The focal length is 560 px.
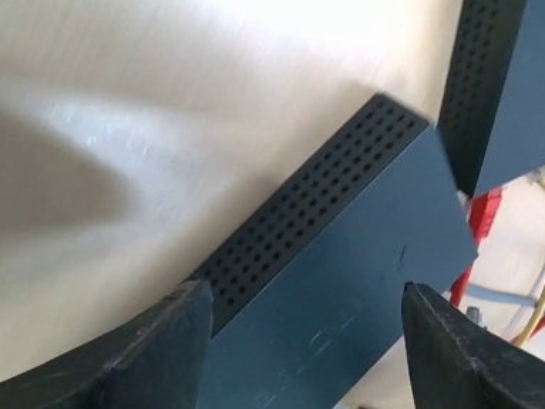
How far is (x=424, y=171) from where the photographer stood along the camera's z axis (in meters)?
0.18

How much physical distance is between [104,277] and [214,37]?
7.4cm

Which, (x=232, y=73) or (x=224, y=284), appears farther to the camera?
(x=224, y=284)

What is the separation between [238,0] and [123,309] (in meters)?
0.10

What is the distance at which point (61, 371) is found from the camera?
0.291 ft

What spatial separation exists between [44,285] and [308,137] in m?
0.09

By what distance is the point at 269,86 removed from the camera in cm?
16.2

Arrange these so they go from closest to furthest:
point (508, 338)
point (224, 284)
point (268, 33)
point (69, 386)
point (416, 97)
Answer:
1. point (69, 386)
2. point (268, 33)
3. point (224, 284)
4. point (416, 97)
5. point (508, 338)

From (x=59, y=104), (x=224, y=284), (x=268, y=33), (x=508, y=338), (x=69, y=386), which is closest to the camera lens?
(x=69, y=386)

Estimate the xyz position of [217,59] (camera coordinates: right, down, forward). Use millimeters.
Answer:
(-14, -38, 148)

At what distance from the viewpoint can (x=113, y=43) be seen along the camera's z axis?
0.13 metres

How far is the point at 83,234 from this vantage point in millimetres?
154

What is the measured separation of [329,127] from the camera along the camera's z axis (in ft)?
0.60

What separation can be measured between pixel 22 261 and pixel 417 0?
0.456ft

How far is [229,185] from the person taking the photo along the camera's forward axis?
0.17 metres

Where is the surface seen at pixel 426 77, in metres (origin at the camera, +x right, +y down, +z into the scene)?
(0.056, -0.046, 0.199)

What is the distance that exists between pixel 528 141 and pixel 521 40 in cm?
5.1

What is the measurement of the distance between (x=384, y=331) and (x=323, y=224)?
0.08 m

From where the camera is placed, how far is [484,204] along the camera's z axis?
248mm

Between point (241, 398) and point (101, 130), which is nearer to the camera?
point (101, 130)

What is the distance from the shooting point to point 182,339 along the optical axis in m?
0.12

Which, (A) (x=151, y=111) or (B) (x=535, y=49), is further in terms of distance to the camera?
(B) (x=535, y=49)

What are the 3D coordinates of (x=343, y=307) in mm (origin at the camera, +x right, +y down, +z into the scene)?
(26, 37, 200)
